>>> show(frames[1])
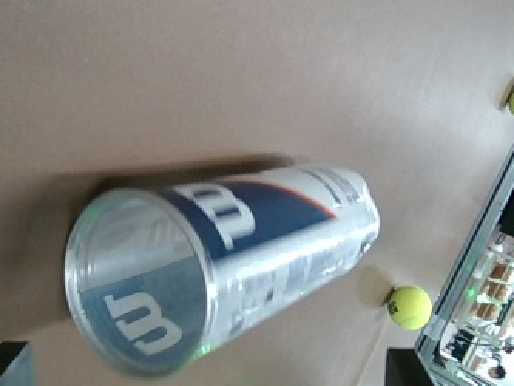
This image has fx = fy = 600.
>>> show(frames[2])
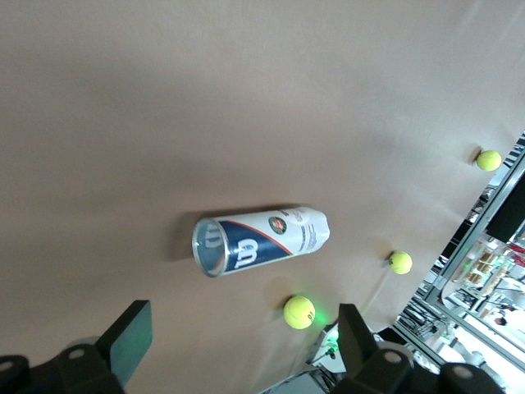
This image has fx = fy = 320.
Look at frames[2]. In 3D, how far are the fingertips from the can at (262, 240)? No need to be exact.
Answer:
around 233 mm
